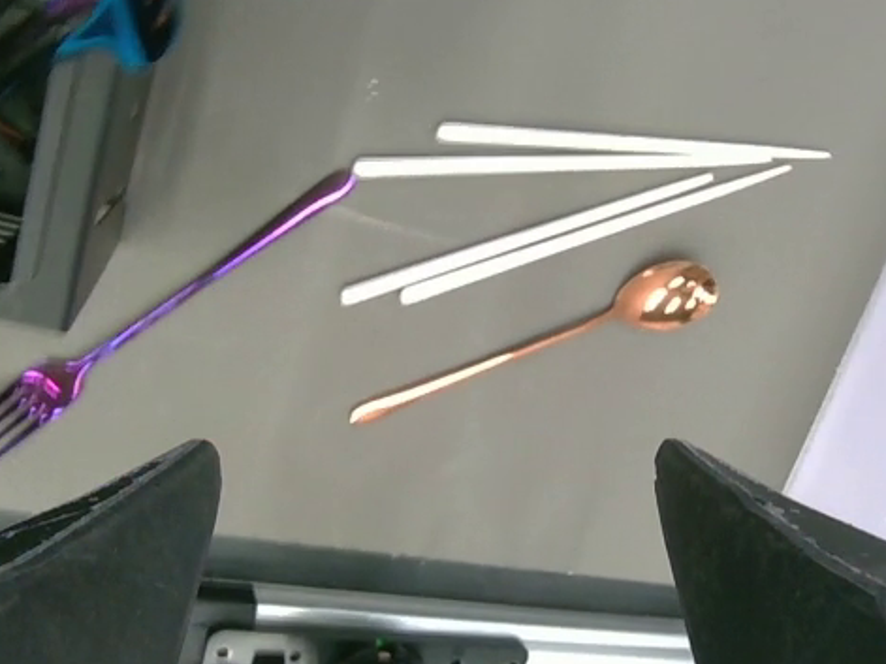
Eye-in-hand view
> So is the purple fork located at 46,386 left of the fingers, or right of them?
left
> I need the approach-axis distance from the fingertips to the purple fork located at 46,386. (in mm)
124 millimetres
